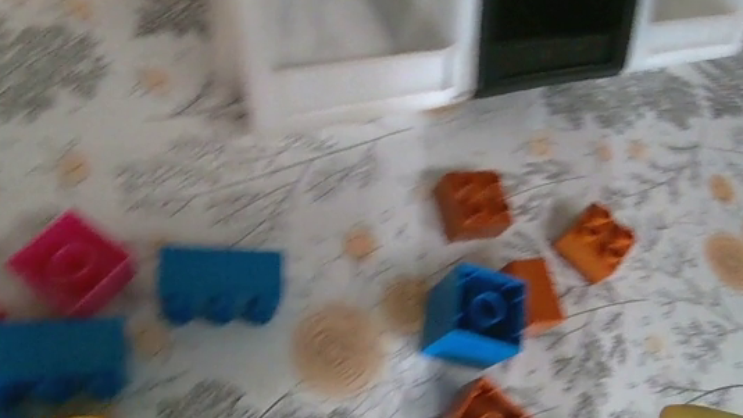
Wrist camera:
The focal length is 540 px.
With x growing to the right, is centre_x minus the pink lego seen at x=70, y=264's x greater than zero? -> Yes
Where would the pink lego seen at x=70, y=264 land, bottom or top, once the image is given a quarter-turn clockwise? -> Top
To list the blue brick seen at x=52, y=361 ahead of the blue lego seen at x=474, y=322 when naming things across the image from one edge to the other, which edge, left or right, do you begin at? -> Left
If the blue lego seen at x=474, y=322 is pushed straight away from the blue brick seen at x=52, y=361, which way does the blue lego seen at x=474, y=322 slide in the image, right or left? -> Right
